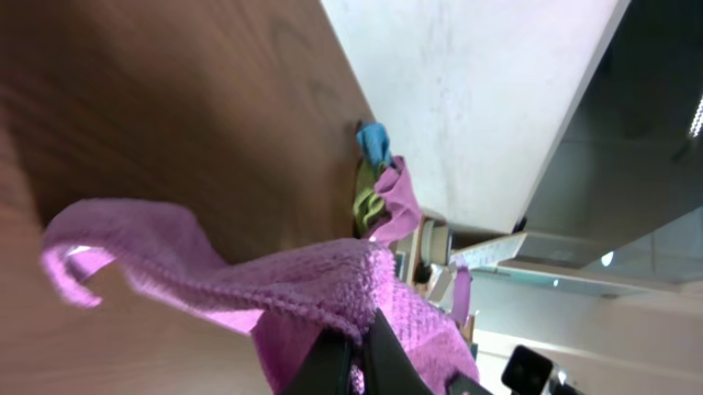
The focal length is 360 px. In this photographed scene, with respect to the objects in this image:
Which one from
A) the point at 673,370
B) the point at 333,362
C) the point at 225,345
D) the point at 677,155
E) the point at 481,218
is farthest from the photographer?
the point at 673,370

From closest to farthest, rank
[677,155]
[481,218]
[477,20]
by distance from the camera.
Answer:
[477,20], [677,155], [481,218]

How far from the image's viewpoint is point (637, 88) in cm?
70.8

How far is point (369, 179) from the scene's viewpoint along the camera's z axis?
0.644m

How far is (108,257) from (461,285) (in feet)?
5.878

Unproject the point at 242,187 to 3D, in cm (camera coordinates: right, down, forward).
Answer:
(-10.9, -1.1, 34.9)

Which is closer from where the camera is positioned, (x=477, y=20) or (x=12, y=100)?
(x=12, y=100)

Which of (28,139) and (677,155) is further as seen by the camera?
(677,155)

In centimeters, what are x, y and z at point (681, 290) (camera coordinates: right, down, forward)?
(202.0, 56.6, 217.8)

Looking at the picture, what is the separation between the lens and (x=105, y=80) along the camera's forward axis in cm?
21.3

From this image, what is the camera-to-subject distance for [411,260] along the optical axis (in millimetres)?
1337

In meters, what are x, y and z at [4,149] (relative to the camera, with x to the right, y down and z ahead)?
(-0.170, -0.024, 0.172)

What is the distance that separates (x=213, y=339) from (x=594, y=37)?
0.616 m

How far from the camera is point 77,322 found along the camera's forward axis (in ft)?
0.698

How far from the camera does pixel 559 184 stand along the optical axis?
1207mm

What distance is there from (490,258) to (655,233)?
0.724m

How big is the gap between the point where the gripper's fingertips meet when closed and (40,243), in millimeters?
193

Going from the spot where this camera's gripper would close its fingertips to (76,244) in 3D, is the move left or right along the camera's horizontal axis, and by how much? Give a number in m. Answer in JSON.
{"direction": "left", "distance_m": 0.150}

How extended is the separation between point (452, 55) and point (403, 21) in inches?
4.15

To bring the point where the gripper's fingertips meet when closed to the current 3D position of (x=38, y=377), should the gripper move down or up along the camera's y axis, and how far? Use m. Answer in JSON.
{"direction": "down", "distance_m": 0.066}

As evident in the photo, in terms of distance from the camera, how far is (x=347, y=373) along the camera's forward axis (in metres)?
0.064

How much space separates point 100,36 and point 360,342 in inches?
9.31

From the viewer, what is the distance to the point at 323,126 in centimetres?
51.1

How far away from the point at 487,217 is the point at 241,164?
4.036 ft

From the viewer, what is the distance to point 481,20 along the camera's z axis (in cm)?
49.5

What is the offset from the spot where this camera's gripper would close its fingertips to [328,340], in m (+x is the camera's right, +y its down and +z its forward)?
(-0.004, -0.005, -0.023)

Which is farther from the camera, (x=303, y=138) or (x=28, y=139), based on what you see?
(x=303, y=138)
